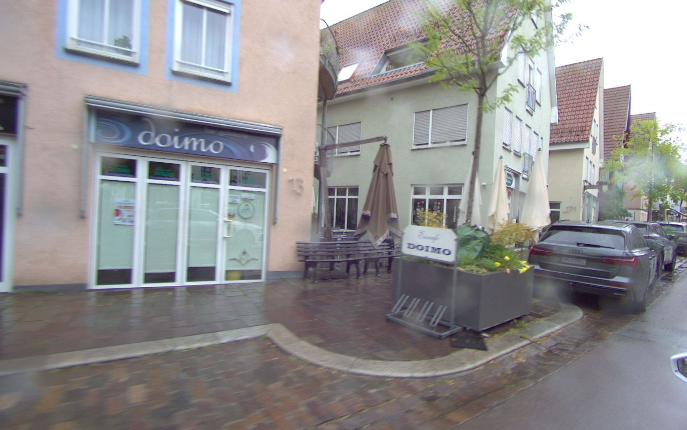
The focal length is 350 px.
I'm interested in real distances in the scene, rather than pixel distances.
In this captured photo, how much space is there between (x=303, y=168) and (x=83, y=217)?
3890 mm

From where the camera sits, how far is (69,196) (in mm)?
5591

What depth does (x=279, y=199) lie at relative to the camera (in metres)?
7.16

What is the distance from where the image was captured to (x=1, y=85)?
5.02 meters

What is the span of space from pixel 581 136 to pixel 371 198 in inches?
720

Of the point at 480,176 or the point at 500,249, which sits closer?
the point at 500,249

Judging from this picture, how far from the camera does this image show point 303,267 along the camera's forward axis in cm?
749

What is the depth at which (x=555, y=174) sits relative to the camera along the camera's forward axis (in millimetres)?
21620

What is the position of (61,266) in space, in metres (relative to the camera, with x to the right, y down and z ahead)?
(-4.51, 0.73, 5.57)

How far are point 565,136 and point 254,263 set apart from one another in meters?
21.3

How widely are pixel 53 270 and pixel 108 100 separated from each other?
107 inches

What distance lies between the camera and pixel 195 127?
6.33m

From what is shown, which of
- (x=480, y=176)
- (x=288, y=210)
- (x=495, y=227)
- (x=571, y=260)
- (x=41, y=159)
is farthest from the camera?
(x=480, y=176)

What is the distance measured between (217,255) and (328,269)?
2232 mm

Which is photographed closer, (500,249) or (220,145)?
(500,249)

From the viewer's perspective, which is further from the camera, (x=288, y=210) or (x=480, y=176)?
(x=480, y=176)

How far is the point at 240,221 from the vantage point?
7.04 meters

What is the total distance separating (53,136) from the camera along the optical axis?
17.9 ft

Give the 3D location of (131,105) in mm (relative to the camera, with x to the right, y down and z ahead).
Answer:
(-3537, -1774, 5810)

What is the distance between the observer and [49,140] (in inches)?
214

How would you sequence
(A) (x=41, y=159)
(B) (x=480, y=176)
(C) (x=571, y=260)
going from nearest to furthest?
1. (A) (x=41, y=159)
2. (C) (x=571, y=260)
3. (B) (x=480, y=176)

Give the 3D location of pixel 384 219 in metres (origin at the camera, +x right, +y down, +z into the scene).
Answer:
(0.92, 0.05, 8.57)

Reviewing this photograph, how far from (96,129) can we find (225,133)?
6.59 feet
